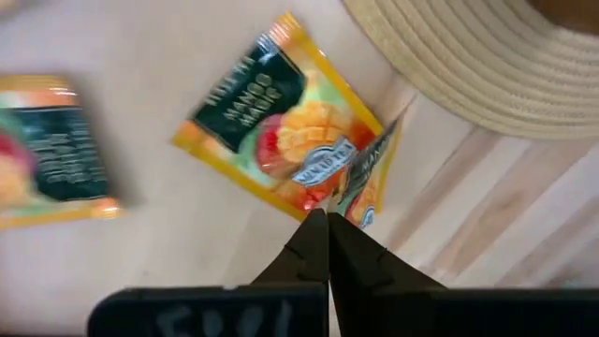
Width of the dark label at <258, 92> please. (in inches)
~1in.
